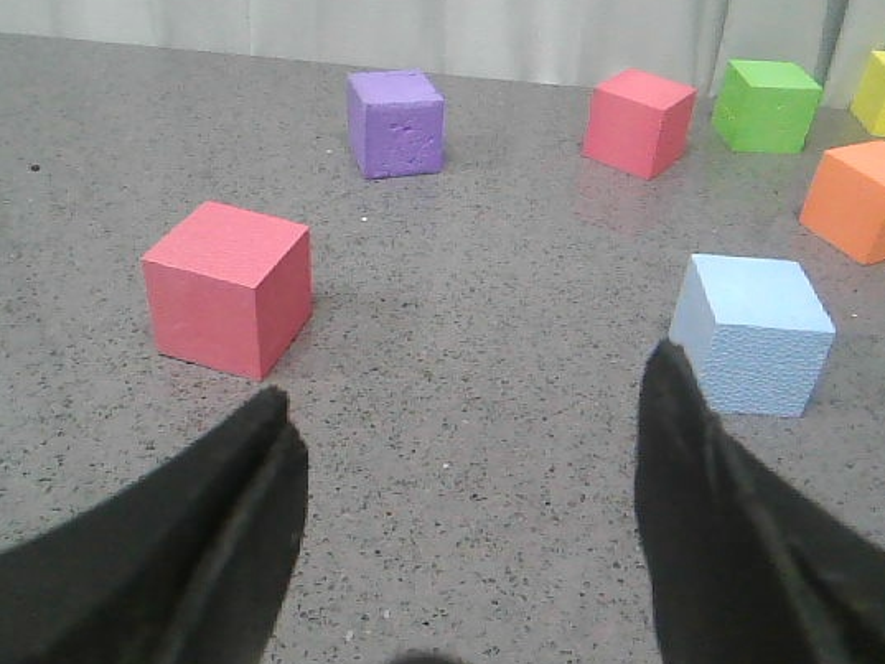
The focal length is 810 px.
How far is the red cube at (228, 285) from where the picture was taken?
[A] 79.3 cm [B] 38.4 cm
B
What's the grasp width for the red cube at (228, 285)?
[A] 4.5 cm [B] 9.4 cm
B
